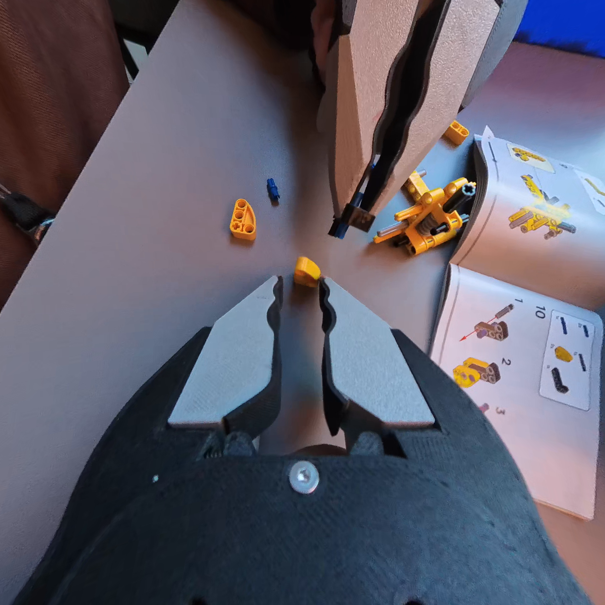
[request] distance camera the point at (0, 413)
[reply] Depth: 12.7 cm.
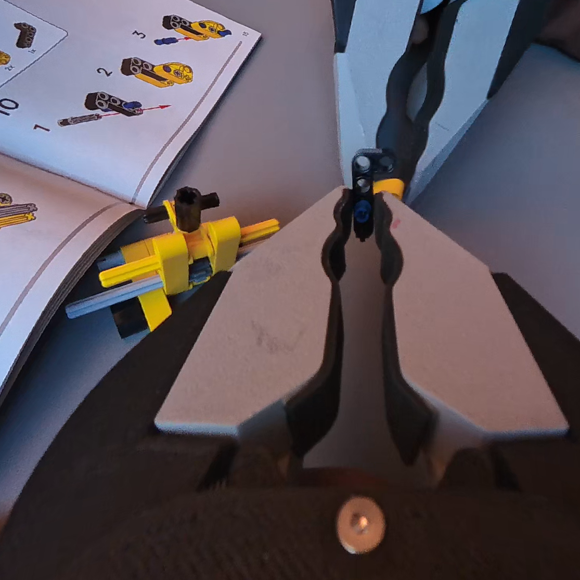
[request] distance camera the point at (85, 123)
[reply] Depth: 17.3 cm.
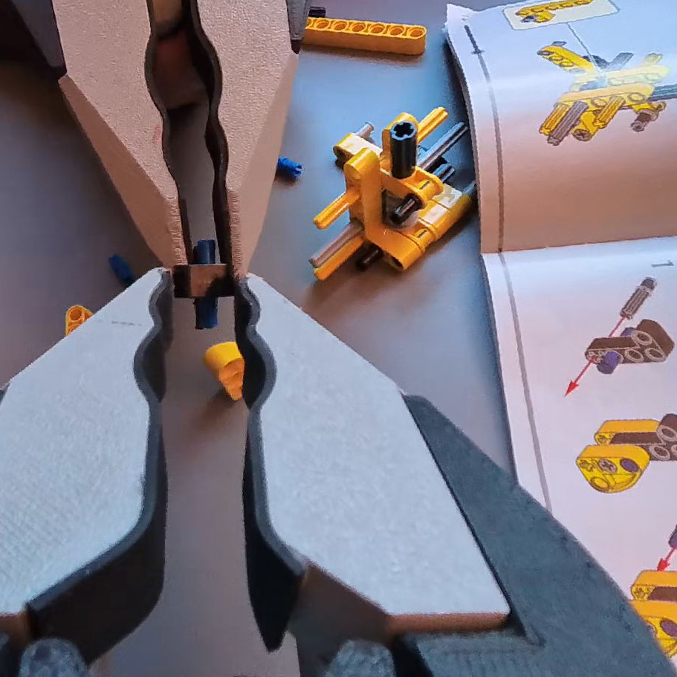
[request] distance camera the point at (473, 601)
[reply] Depth: 7.0 cm.
